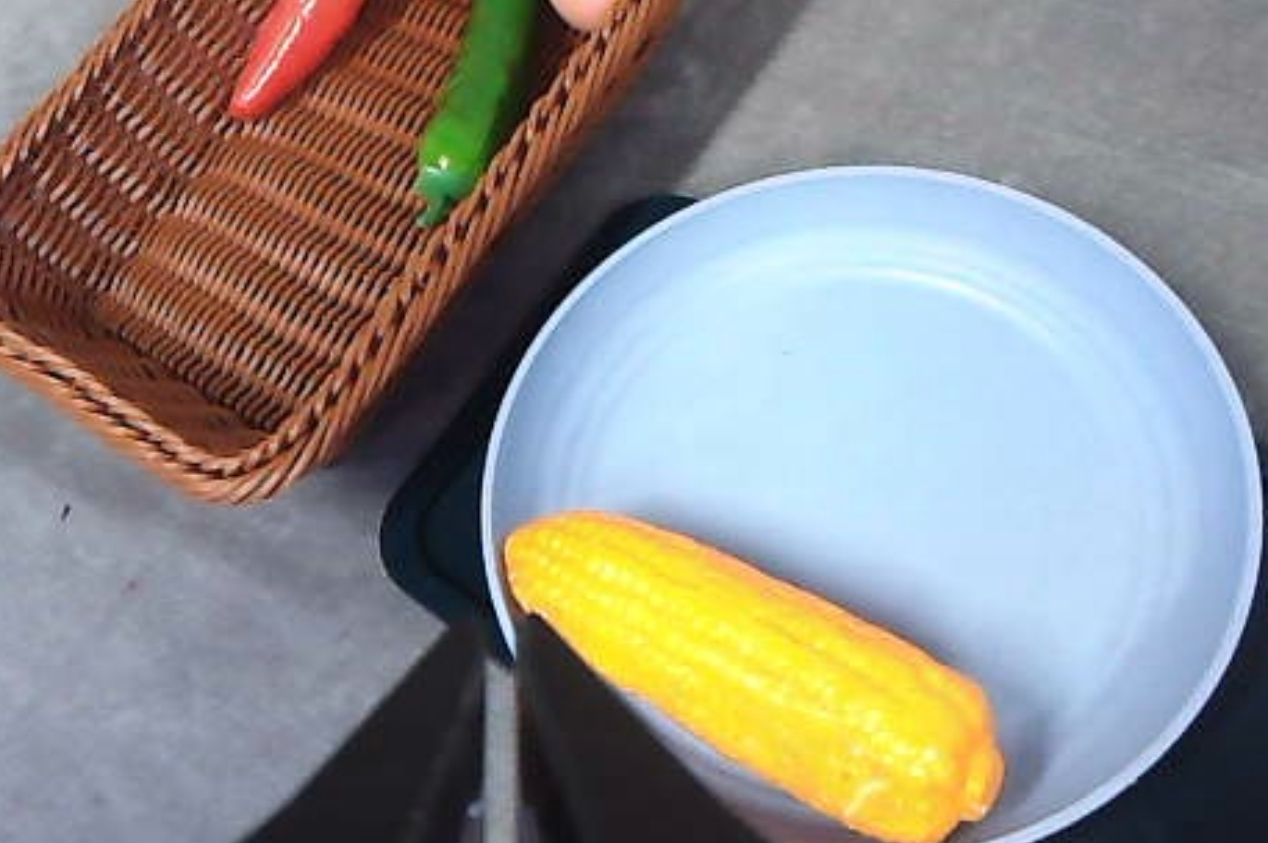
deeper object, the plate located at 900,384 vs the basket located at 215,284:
the basket
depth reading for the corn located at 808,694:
29.2cm
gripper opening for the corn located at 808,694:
4.4cm
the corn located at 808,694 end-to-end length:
13.4cm
